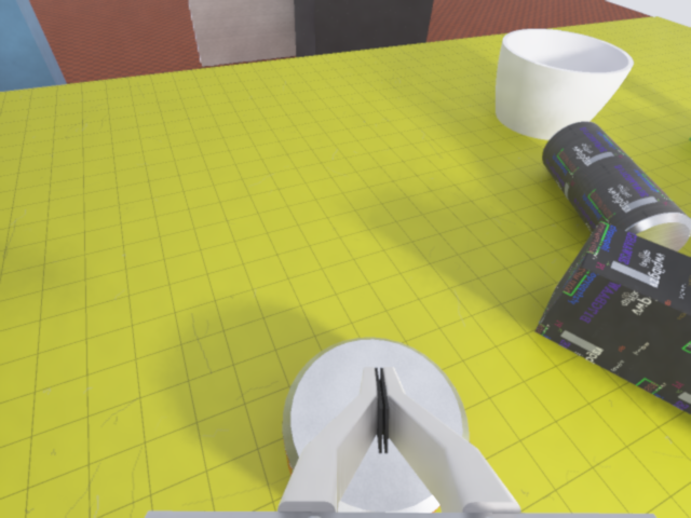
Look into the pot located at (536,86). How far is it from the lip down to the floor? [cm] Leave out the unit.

7.0

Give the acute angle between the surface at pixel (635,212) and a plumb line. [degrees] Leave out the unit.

49

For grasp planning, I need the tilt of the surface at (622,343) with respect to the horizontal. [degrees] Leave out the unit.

90

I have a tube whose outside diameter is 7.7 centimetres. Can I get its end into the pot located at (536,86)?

Yes

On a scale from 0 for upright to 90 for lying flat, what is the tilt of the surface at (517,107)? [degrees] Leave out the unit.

15

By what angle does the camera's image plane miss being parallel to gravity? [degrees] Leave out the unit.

46

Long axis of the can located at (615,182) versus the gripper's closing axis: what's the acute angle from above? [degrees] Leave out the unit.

87

